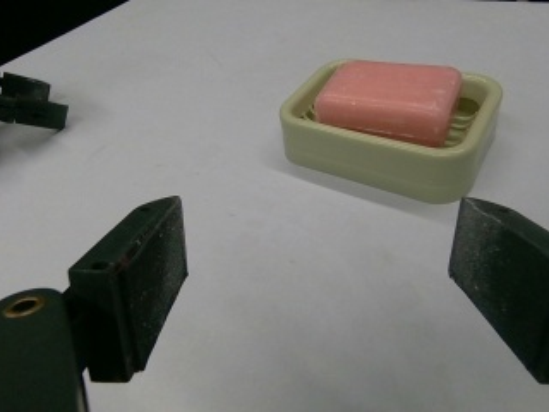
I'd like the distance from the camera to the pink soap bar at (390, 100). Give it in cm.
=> roughly 20.5 cm
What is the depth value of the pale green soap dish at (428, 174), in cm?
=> roughly 19.6 cm
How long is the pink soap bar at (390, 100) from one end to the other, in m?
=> roughly 0.074 m
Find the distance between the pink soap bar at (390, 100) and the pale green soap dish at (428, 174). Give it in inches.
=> roughly 1.8 in
